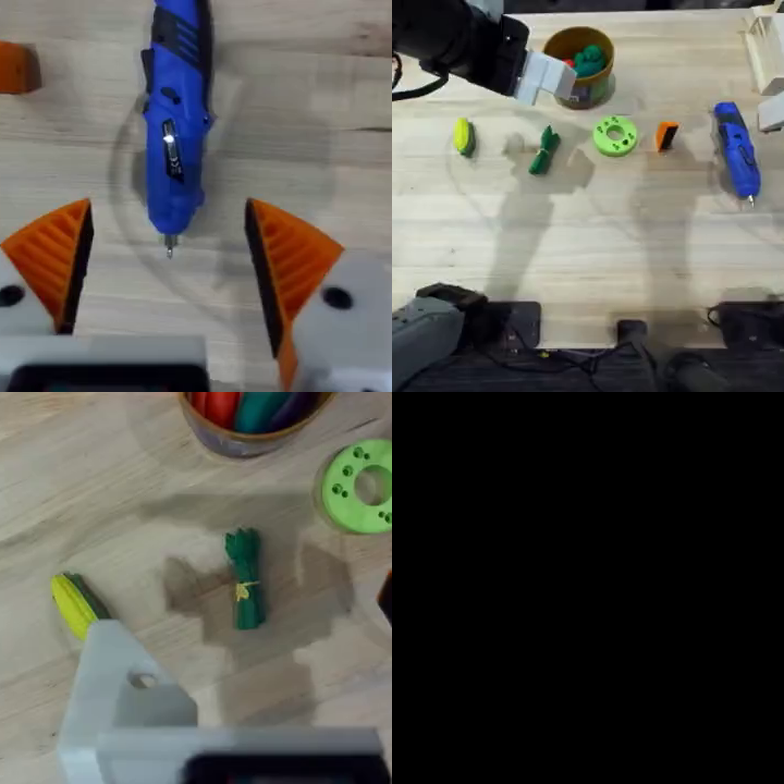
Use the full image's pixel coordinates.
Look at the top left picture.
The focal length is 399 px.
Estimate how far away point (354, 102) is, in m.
0.334
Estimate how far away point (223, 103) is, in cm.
34.2
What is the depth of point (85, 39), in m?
0.337
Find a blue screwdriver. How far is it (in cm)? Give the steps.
Position in the image: (175, 120)
Edge pixels: (145, 126), (210, 125)
Size in the image = sqrt((210 - 145)^2 + (126 - 125)^2) = 65 px
Real size ≈ 5.1 cm
Distance from the camera = focal length * real size / size in the image = 399 * 5.1 / 65 = 31.3 cm
